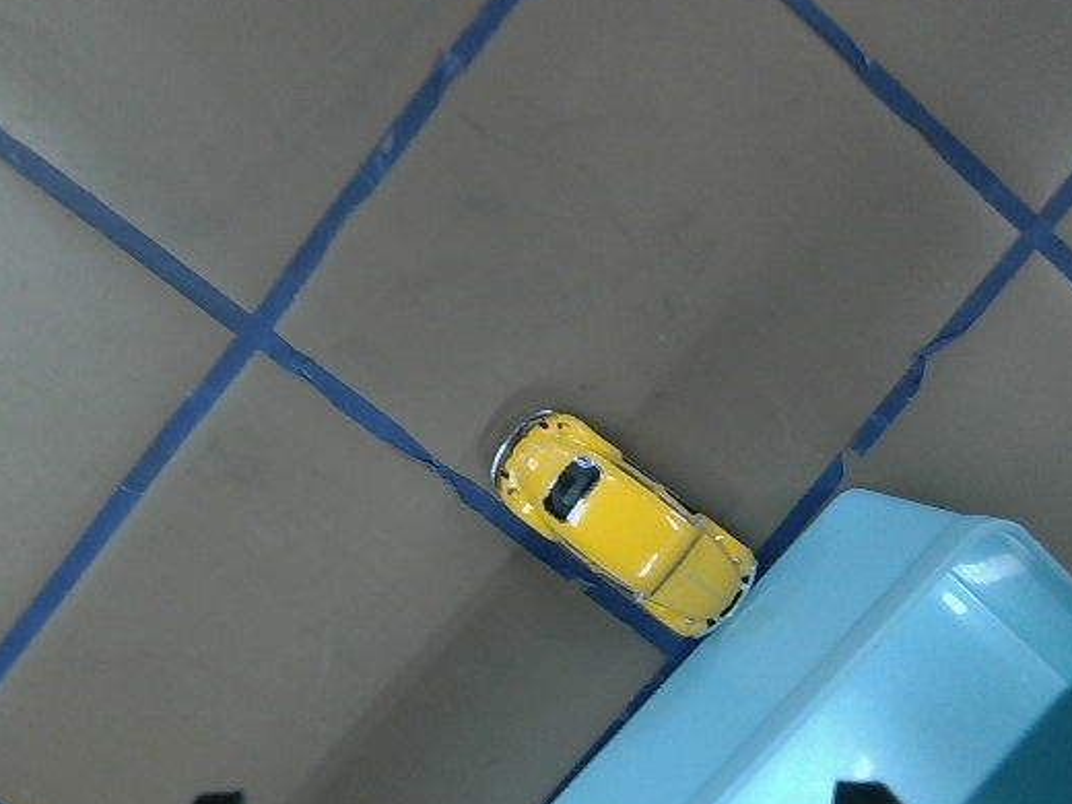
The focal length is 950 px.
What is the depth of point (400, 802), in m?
0.44
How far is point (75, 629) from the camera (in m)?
0.41
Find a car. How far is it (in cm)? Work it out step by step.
Location: (561, 475)
Endpoints: (507, 437), (734, 609)
Size in the image = √((734 - 507)² + (609 - 437)²) = 285 px
Physical size ≈ 12.2 cm
Depth = focal length × physical size / size in the image = 950 × 12.2 / 285 = 40.7 cm
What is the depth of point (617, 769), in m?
0.42
